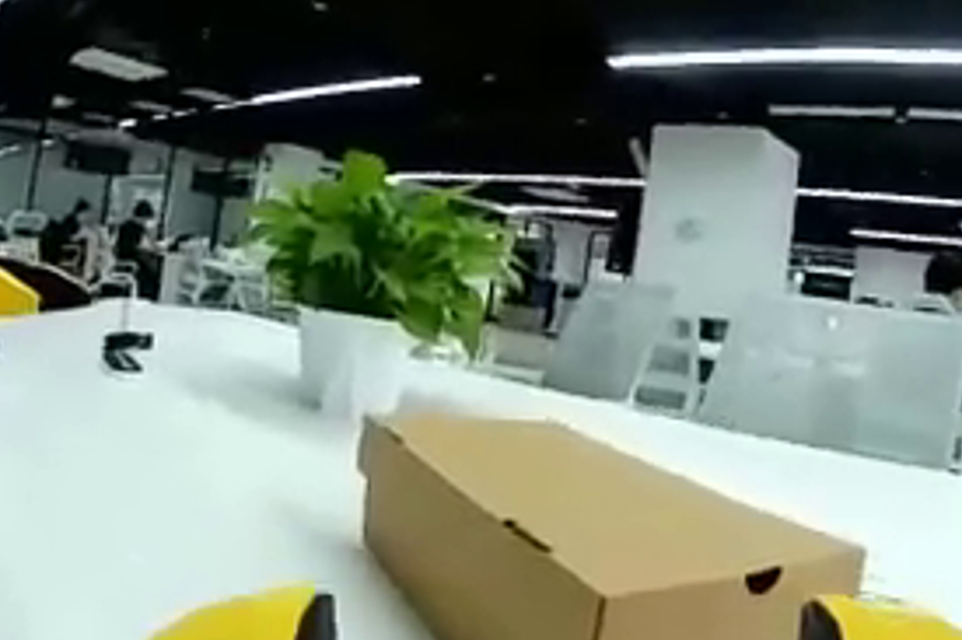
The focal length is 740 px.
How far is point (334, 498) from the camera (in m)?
0.574
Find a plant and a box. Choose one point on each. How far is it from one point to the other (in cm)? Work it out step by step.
Plant: at (362, 243), depth ≈ 87.8 cm
Box: at (610, 599), depth ≈ 23.9 cm
Difference in the image plane ≈ 28.5 cm
Depth difference = 87.8 − 23.9 = 63.9 cm
Distance = √(difference in the image plane² + depth difference²) = √(28.5² + 63.9²) = 70.0 cm
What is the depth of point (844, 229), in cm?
536.4
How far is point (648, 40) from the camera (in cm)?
437.2
